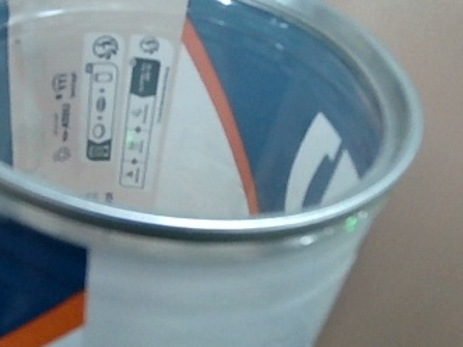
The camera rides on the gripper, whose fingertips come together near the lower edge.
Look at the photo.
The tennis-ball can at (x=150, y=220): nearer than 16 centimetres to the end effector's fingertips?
yes
